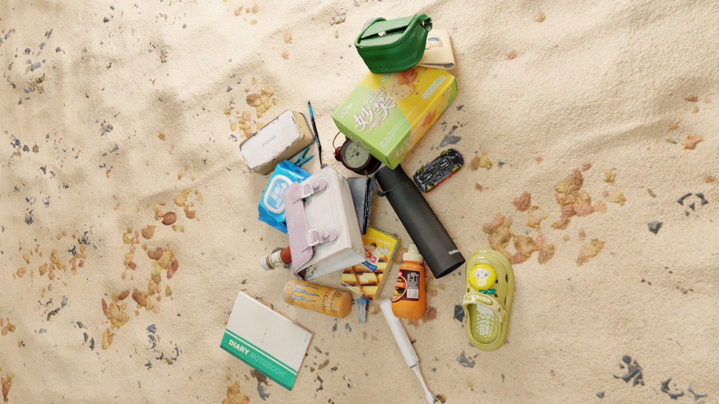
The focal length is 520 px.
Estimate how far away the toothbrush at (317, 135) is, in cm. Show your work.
Edge pixels: (309, 101), (323, 167)
True size across the line of sight ~ 15.4 cm
Apparent size = sqrt((323 - 309)**2 + (167 - 101)**2) = 67 px
Distance from the camera = focal length * true size / apparent size = 520 * 15.4 / 67 = 119.5 cm
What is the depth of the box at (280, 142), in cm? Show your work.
Edge pixels: (245, 164), (306, 120)
True size across the line of sight ~ 17.4 cm
Apparent size = sqrt((306 - 245)**2 + (164 - 120)**2) = 75 px
Distance from the camera = focal length * true size / apparent size = 520 * 17.4 / 75 = 120.6 cm
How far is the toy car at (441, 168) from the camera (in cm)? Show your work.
Edge pixels: (416, 185), (461, 153)
True size across the line of sight ~ 10.8 cm
Apparent size = sqrt((461 - 416)**2 + (185 - 153)**2) = 55 px
Distance from the camera = focal length * true size / apparent size = 520 * 10.8 / 55 = 102.1 cm
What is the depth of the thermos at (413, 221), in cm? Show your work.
Edge pixels: (381, 167), (453, 270)
True size across the line of sight ~ 24.7 cm
Apparent size = sqrt((453 - 381)**2 + (270 - 167)**2) = 126 px
Distance from the camera = focal length * true size / apparent size = 520 * 24.7 / 126 = 101.9 cm
